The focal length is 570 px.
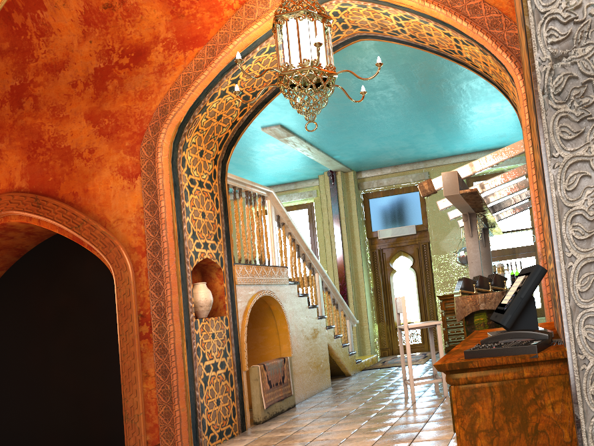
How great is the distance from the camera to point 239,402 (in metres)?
6.82

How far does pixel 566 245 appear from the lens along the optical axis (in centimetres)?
169

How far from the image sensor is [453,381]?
1946mm

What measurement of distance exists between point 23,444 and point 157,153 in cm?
404

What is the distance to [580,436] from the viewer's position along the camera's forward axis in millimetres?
1684

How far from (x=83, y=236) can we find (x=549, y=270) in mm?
5243

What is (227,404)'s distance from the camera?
6589 mm

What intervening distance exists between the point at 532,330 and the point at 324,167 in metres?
11.2

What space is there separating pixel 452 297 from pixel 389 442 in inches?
289

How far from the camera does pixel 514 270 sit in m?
12.1

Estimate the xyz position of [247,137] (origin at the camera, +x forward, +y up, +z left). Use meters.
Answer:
(10.53, 1.49, 0.84)

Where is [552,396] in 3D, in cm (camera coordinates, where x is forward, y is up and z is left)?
(181, -61, -88)

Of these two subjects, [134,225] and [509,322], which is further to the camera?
[134,225]

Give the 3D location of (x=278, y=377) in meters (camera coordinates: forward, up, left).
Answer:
(7.65, -2.03, 0.20)

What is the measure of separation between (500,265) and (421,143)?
11.6 ft

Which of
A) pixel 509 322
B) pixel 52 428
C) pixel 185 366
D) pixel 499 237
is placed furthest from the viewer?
pixel 499 237

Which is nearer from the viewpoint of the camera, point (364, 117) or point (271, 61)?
point (271, 61)

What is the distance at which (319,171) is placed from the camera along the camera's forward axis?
13417mm

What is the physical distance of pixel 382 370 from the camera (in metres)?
10.6

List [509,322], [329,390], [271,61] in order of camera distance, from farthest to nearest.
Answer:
[329,390]
[271,61]
[509,322]

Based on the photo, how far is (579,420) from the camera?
169 cm

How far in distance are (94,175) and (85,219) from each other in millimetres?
461

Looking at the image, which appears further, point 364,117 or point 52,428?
point 364,117
